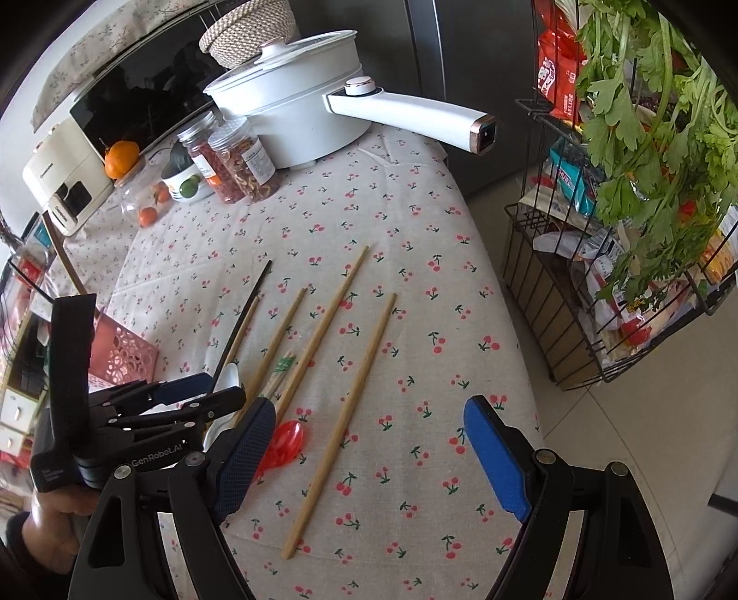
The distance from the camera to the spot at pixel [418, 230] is 0.272 m.
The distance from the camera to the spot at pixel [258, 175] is 0.319 m.
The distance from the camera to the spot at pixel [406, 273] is 0.253 m.
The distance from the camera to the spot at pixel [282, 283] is 0.281 m.
